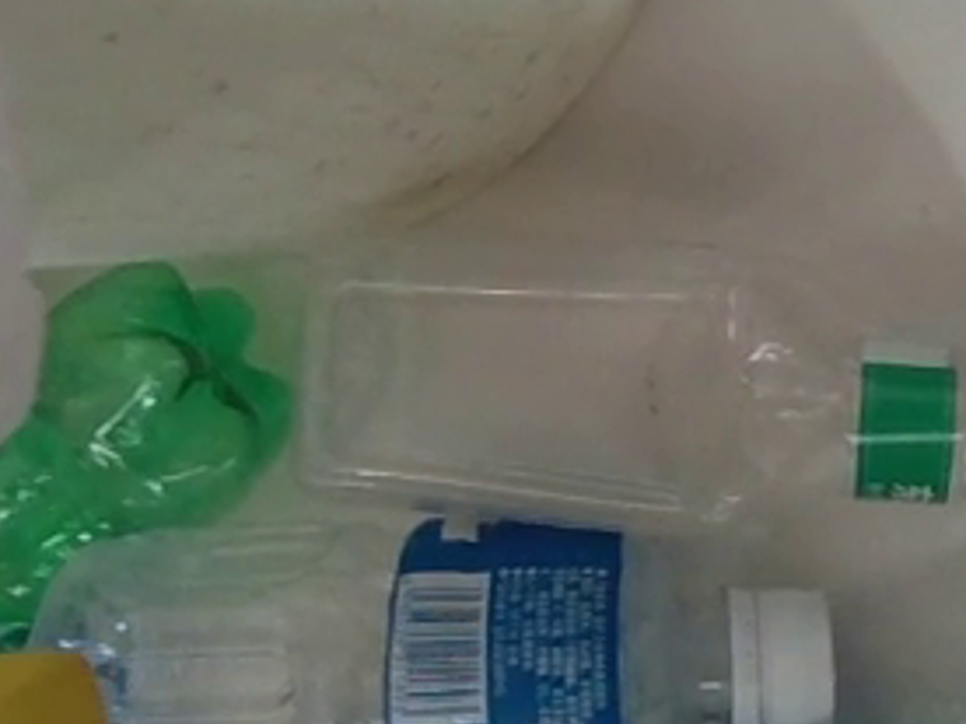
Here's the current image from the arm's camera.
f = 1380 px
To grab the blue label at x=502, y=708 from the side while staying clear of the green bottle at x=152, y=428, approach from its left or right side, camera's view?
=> Right
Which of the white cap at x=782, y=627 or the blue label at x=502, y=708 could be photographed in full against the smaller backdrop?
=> The white cap
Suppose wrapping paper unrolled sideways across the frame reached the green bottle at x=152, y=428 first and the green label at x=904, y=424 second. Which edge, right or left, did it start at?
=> Left
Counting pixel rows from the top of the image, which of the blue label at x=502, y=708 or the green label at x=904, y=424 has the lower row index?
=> The green label
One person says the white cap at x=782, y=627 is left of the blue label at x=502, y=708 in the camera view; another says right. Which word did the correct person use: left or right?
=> Right
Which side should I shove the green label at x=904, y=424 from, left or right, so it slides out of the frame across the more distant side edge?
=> Right
